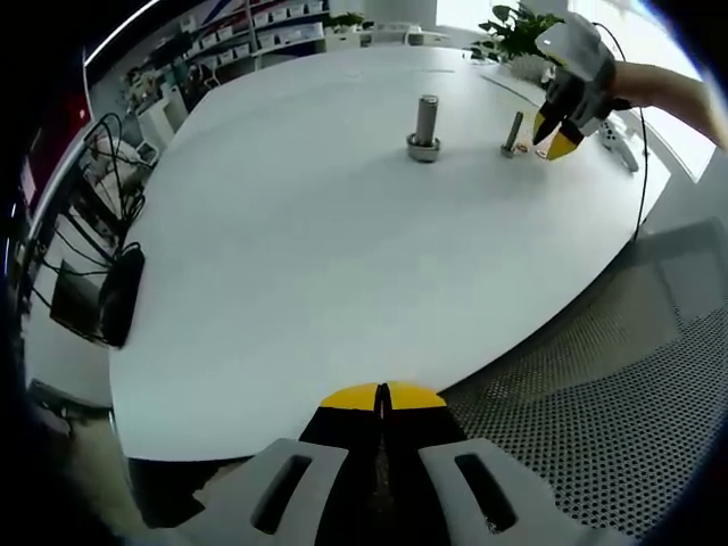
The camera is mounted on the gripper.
Q: So how far away from us is the small stud at 513,134 in this picture (centimetres)?
A: 21.0
Q: is pixel 471,123 nearer to camera compared to pixel 279,262
A: no
Q: Tell me how far into the scene the large stud at 425,127 sits, measured from the camera. In centimetres, please.
A: 19.3
Q: Tell me the distance between the camera and pixel 405,395. In centimetres, please.
A: 9.3
Q: Estimate the true distance between the large stud at 425,127 and the small stud at 513,134. In centimetres, please.
A: 11.6
